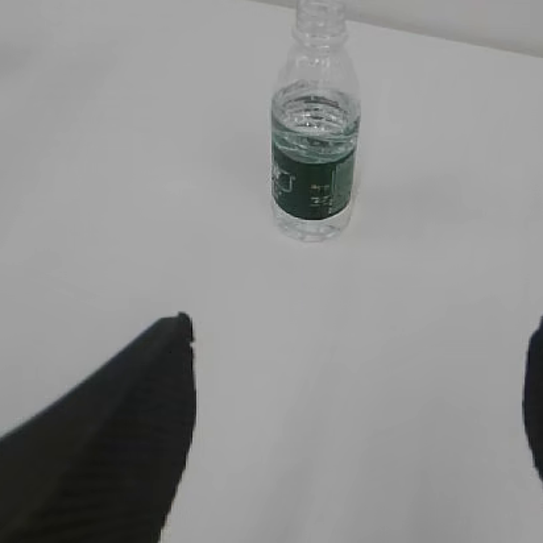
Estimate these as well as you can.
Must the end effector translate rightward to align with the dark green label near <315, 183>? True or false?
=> false
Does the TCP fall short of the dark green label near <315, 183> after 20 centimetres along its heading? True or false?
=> true
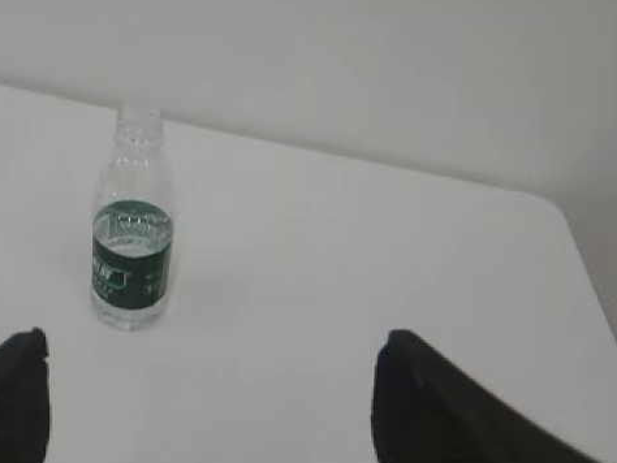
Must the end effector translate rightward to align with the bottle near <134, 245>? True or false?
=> false
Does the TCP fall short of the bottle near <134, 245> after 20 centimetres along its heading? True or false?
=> true
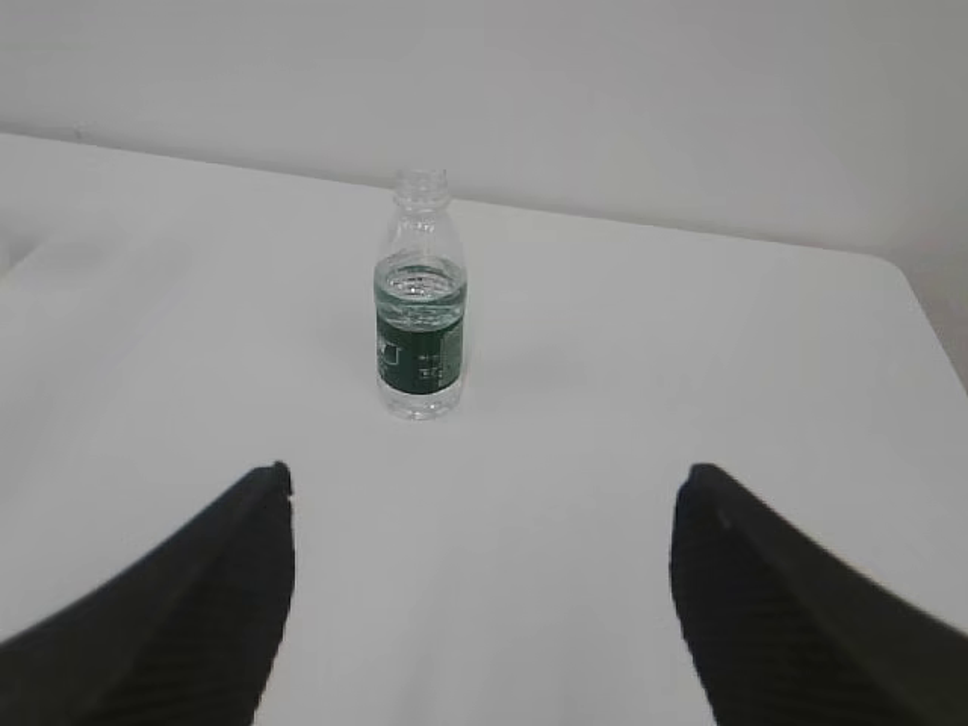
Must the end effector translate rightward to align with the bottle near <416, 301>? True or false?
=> false
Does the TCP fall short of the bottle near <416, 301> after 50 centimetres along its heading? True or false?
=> false
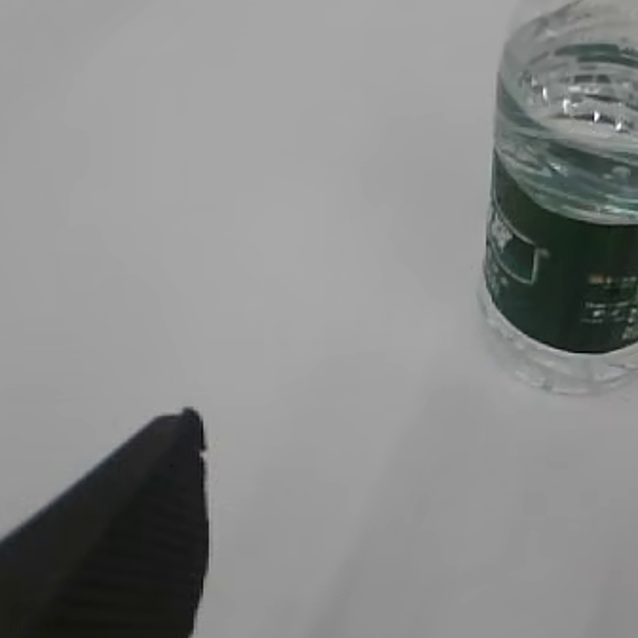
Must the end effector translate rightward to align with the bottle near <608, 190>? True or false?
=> true
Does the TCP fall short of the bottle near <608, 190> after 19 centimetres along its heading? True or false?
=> false
